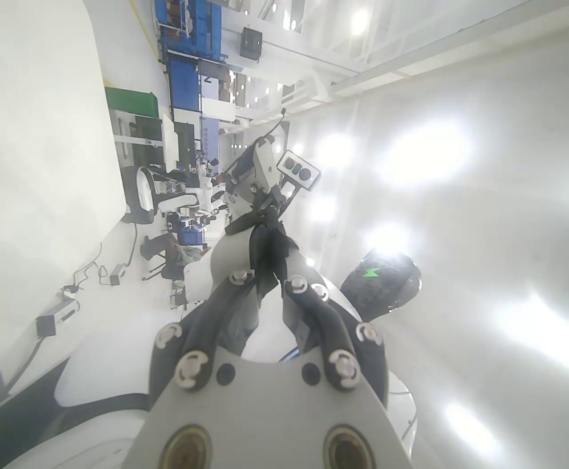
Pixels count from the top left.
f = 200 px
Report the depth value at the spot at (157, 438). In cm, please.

4.9 centimetres

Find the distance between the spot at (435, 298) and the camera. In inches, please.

95.4 inches

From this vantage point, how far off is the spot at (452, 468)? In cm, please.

222.3 centimetres

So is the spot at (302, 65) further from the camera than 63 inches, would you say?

yep

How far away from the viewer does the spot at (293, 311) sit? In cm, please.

8.8 centimetres

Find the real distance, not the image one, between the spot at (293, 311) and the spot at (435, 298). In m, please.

3.147 metres

